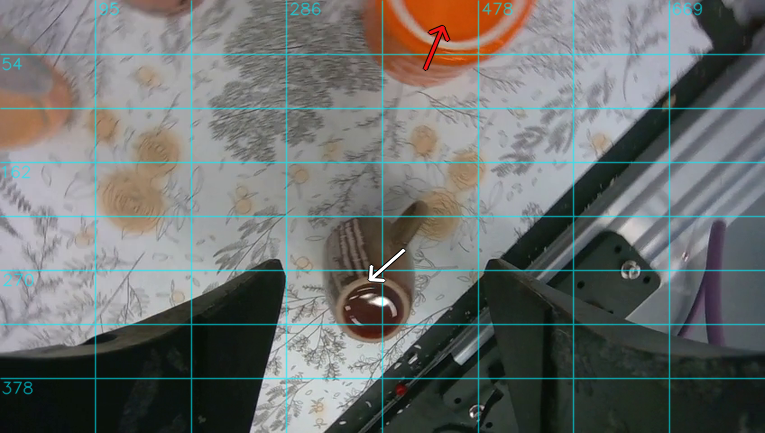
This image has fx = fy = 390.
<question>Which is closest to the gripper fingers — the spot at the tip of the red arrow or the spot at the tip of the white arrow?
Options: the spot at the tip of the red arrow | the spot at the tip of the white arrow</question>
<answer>the spot at the tip of the white arrow</answer>
